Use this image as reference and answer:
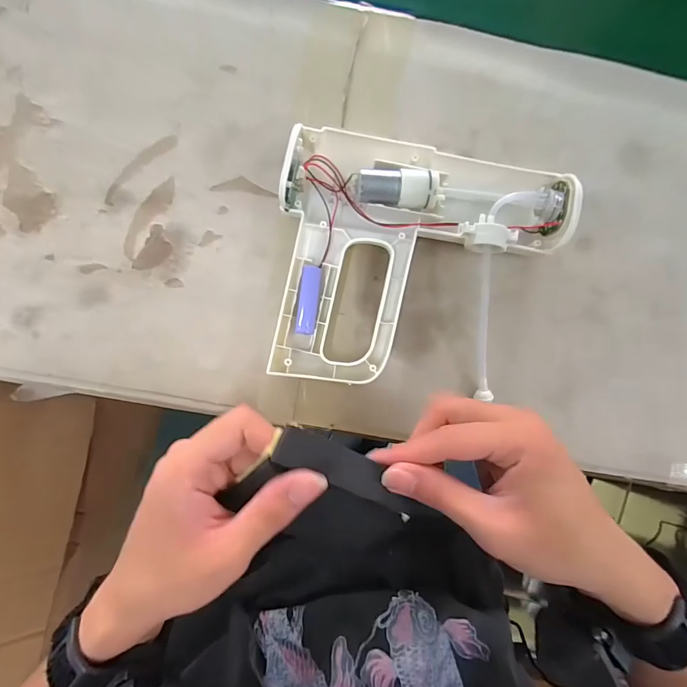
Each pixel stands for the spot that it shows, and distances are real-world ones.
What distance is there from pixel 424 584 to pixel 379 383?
0.195 meters

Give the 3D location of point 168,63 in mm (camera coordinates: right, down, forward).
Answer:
(-136, -217, 304)

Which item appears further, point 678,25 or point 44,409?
point 678,25

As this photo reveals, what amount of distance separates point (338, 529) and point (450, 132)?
0.362m

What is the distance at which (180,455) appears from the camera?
0.196 meters

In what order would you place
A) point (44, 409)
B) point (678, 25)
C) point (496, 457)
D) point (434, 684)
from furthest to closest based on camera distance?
point (678, 25) → point (44, 409) → point (434, 684) → point (496, 457)

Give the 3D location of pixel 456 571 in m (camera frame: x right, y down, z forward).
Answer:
(0.106, 0.213, 0.366)

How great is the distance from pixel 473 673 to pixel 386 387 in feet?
0.690

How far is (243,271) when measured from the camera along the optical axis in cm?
31.0

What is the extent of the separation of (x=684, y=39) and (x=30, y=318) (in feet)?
5.927

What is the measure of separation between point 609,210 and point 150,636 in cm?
44.6

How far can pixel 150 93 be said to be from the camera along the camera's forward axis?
0.990 feet

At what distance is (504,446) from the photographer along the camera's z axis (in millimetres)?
202

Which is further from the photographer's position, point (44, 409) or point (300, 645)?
point (44, 409)

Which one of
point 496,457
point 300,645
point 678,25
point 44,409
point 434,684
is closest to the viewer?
point 496,457

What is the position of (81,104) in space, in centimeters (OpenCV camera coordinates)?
(-19.9, -18.1, 29.7)

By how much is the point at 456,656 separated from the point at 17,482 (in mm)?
448

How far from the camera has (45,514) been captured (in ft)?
1.405

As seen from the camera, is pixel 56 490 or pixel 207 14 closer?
pixel 207 14

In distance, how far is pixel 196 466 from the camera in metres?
0.194

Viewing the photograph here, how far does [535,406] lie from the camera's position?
31.9cm

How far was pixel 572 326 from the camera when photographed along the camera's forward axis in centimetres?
33.0

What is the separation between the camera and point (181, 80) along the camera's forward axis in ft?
1.000
